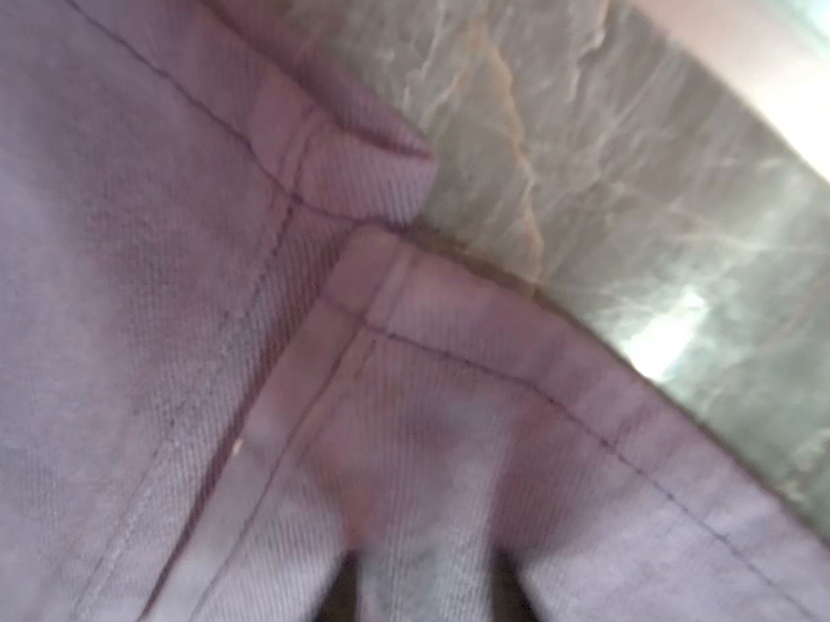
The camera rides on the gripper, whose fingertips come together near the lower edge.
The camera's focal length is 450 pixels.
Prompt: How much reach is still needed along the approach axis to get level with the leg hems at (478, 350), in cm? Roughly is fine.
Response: 1 cm

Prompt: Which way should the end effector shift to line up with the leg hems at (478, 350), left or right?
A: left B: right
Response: B

